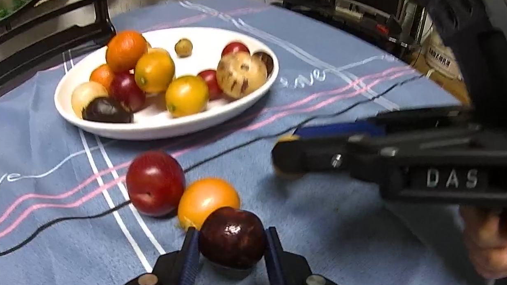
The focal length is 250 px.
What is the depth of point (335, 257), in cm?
14.9
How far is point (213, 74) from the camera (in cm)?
23.1
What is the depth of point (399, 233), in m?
0.155
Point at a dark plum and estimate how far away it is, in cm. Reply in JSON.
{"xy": [232, 238], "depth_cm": 10.6}
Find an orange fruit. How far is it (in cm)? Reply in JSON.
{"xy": [206, 199], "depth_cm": 14.5}
